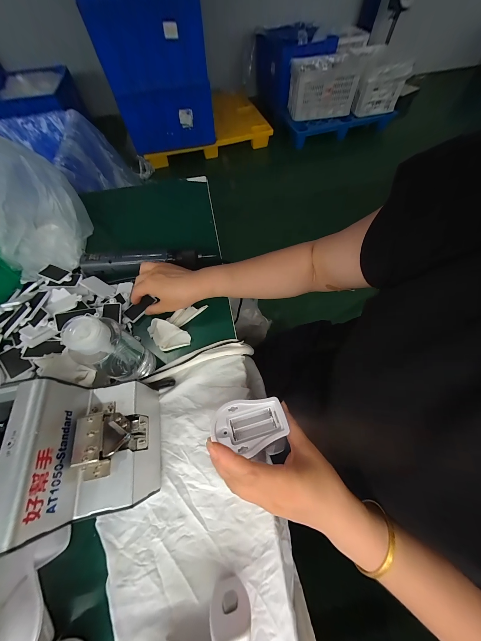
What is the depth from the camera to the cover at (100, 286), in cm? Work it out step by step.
Opposite edges: (83, 279), (114, 297)
Actual size across the line of sight ≈ 6.9 cm
Apparent size = √((114 - 83)² + (297 - 279)²) = 36 px
Focal length ≈ 210 px
Depth = focal length × actual size / apparent size = 210 × 6.9 / 36 = 40.2 cm
